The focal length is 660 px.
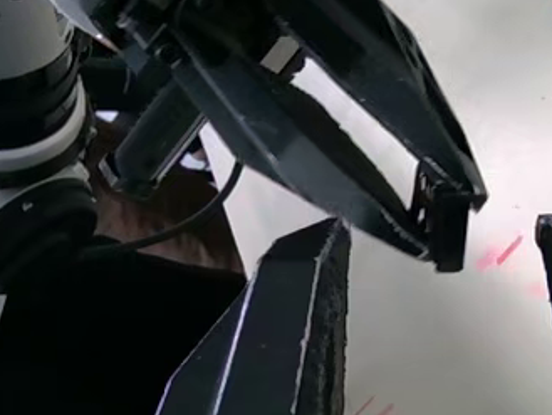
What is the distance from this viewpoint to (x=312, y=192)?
0.111 metres

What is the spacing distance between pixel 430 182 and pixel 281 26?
0.049 meters

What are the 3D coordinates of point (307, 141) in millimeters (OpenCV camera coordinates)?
(6, -11, 112)

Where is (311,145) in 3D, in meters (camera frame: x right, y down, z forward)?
(0.006, -0.011, 0.111)

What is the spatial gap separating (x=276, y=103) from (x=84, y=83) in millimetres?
192

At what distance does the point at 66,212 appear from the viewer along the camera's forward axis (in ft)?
0.979

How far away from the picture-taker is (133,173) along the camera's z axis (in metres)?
0.163

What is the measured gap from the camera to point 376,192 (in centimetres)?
10.6

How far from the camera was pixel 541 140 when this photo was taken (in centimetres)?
25.5

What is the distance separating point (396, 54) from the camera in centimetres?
11.3

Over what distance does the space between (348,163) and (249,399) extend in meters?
0.057

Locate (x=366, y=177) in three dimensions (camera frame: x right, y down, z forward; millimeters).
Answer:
(15, -5, 110)

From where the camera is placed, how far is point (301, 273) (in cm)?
7.5

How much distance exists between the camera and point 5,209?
0.295 metres

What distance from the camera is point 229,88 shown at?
12.2 cm
